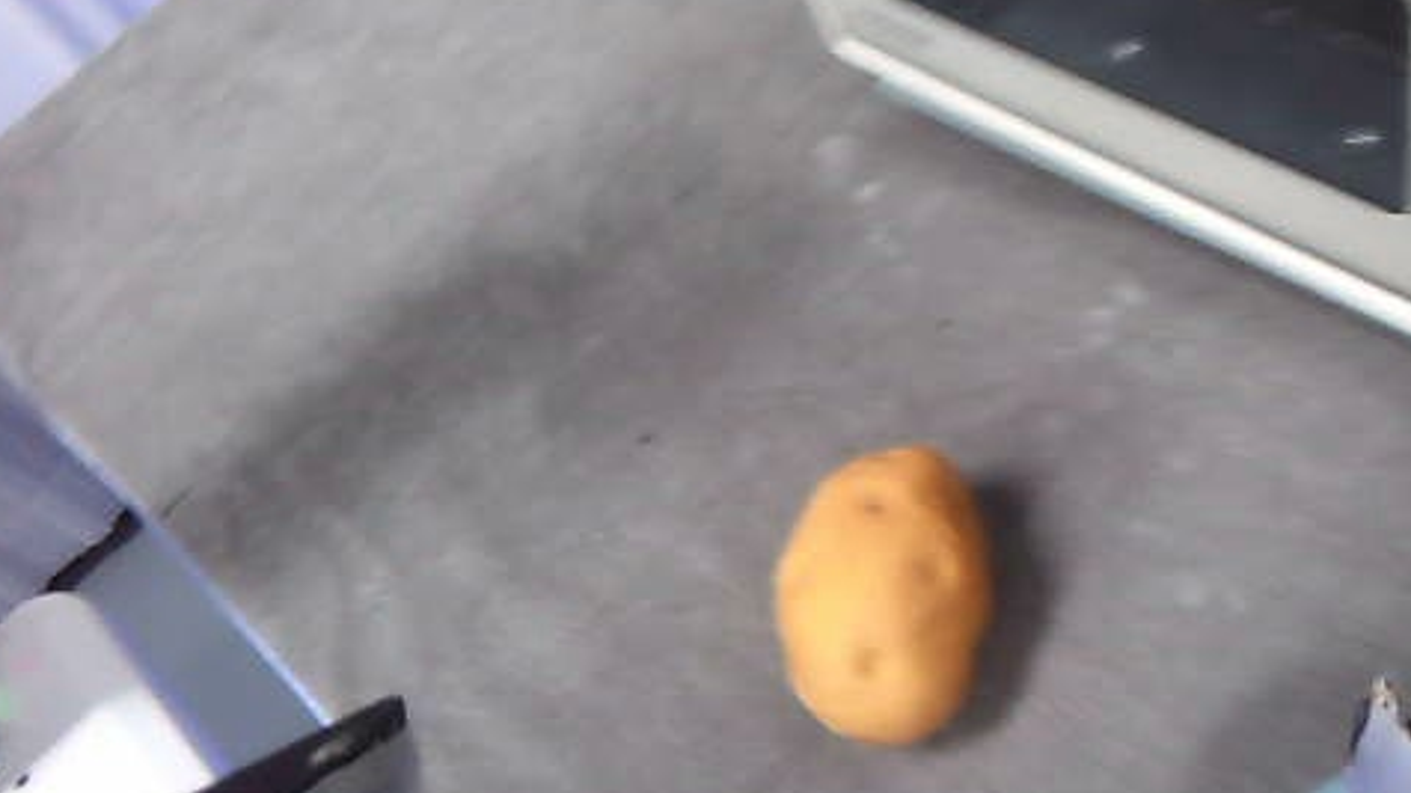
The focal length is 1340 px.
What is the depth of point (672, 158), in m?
0.583
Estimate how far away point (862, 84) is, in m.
0.575
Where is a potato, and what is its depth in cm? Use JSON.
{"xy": [880, 583], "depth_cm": 38.7}
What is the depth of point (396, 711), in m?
0.103
